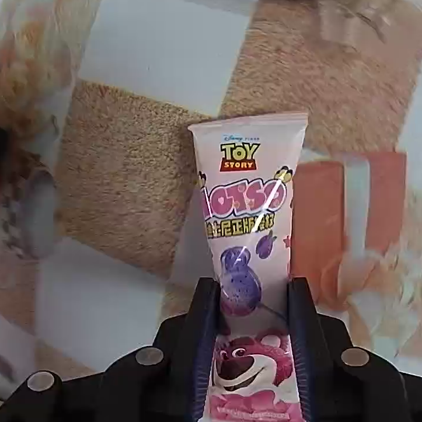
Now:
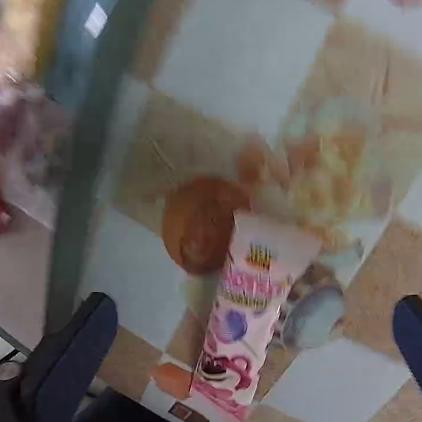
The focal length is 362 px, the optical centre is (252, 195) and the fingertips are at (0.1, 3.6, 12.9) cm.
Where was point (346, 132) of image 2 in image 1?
[31, 20]
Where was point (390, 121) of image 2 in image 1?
out of view
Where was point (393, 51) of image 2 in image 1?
out of view
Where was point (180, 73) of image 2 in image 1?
out of view
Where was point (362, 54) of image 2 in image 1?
out of view
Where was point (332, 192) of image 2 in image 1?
[27, 77]
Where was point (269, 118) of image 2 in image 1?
out of view
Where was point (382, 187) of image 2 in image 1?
[62, 56]
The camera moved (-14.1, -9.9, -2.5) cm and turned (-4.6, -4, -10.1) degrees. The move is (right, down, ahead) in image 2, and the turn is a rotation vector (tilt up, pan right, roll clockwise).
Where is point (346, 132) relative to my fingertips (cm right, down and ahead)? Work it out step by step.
In image 1: (31, 20)
Lens distortion: too large to triangulate
Depth ≈ 18.0 cm
Right of the camera ≈ 4.9 cm
Down from the camera ≈ -3.2 cm
From the fingertips = (right, down, depth) − fingertips = (4.9, -3.2, 18.0) − (0.1, 3.6, 12.9) = (4.8, -6.8, 5.1) cm
Would the fingertips close on that exact spot? no
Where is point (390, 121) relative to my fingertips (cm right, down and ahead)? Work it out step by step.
In image 1: out of view, so can't triangulate
Depth ≈ 17.3 cm
Right of the camera ≈ 7.1 cm
Down from the camera ≈ -3.8 cm
From the fingertips = (right, down, depth) − fingertips = (7.1, -3.8, 17.3) − (0.1, 3.6, 12.9) = (7.0, -7.4, 4.4) cm
Would the fingertips close on that exact spot? no
